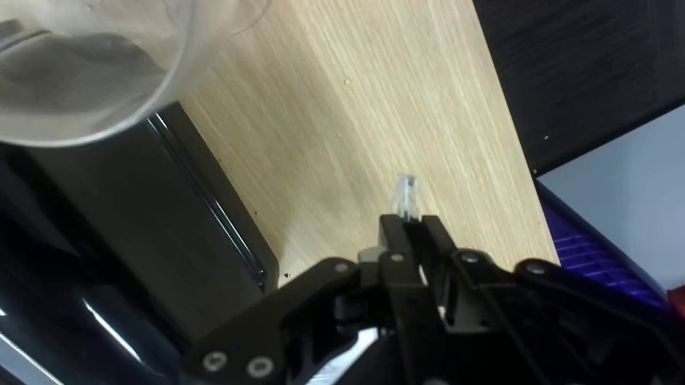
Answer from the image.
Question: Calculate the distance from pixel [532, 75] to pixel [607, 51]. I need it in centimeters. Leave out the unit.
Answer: 19.2

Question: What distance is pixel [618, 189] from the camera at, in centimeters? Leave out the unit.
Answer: 95.1

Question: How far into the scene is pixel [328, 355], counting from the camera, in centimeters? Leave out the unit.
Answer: 11.6

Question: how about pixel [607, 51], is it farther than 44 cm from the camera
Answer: yep

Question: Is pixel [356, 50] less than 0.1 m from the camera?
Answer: nope

